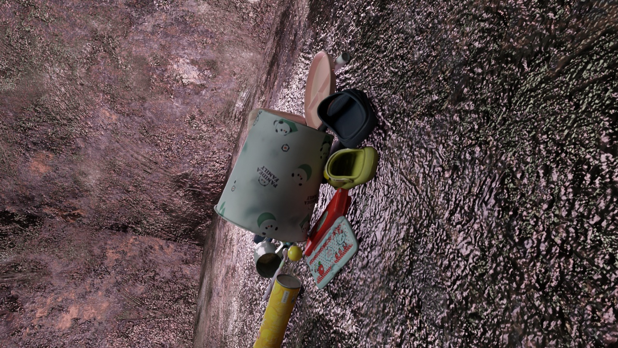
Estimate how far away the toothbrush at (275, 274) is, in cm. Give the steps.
Opposite edges: (287, 248), (265, 301)
True size across the view ≈ 16.9 cm
Apparent size = √((287 − 265)² + (301 − 248)²) = 57 px
Focal length ≈ 440 px
Depth = focal length × true size / apparent size = 440 × 16.9 / 57 = 130.5 cm
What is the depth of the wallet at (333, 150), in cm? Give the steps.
Opposite edges: (342, 143), (321, 183)
True size across the view ≈ 11.1 cm
Apparent size = √((342 − 321)² + (183 − 143)²) = 45 px
Depth = focal length × true size / apparent size = 440 × 11.1 / 45 = 108.5 cm
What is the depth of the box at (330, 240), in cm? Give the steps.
Opposite edges: (341, 188), (318, 288)
True size across the view ≈ 22.3 cm
Apparent size = √((341 − 318)² + (288 − 188)²) = 103 px
Depth = focal length × true size / apparent size = 440 × 22.3 / 103 = 95.3 cm
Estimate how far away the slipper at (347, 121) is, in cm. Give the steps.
Opposite edges: (328, 96), (367, 138)
True size across the view ≈ 12.4 cm
Apparent size = √((367 − 328)² + (138 − 96)²) = 57 px
Depth = focal length × true size / apparent size = 440 × 12.4 / 57 = 95.7 cm
